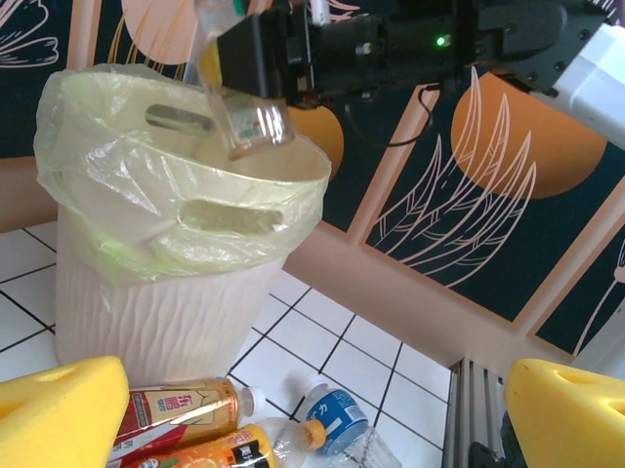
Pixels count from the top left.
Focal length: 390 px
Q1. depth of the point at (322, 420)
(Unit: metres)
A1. It's roughly 0.440 m from the lens.

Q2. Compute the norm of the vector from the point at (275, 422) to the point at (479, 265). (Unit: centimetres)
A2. 47.8 cm

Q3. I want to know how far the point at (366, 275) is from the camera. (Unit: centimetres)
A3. About 78.8 cm.

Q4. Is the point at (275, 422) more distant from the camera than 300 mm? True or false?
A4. True.

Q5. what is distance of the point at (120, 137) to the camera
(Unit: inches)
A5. 10.4 in or so.

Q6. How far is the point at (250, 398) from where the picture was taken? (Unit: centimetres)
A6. It's about 43.2 cm away.

